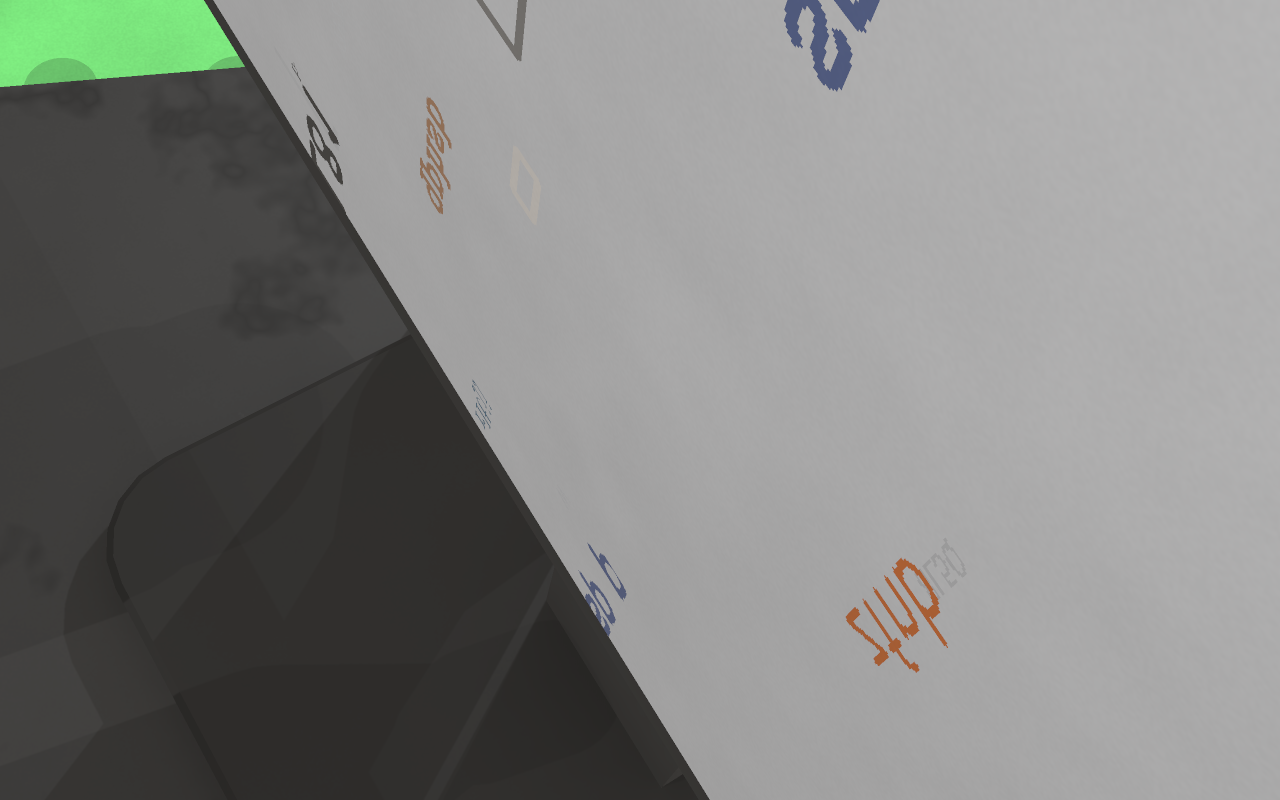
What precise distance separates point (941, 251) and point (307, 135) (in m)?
0.232

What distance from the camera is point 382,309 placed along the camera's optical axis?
44.3cm

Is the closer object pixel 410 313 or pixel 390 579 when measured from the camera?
pixel 410 313

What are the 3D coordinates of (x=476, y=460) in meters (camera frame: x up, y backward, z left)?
(-0.016, -0.419, 0.043)

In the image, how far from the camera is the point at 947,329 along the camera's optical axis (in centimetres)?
14.3

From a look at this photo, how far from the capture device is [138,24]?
0.470 metres

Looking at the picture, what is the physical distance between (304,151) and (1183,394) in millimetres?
272

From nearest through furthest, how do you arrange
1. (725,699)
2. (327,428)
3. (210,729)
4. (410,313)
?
(725,699) → (410,313) → (210,729) → (327,428)

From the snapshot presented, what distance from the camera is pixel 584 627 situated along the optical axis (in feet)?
1.255

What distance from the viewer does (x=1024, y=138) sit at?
0.119 m

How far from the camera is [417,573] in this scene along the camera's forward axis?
0.406 meters

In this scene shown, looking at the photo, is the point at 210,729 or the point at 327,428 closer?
the point at 210,729

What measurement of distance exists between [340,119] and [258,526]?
135 millimetres

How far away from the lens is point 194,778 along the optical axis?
39.0cm

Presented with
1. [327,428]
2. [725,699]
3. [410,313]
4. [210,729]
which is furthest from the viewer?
[327,428]

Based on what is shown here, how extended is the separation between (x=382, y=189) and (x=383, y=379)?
4.91 inches

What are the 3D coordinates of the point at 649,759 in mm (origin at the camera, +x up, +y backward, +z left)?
(-88, -389, -2)

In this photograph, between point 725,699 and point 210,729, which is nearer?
point 725,699

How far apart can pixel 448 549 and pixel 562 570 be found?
0.087m

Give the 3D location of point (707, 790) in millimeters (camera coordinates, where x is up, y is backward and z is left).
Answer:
(-75, -306, -13)

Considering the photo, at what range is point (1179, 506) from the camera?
0.124 meters

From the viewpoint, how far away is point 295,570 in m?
0.402

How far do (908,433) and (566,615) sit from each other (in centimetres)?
24.4
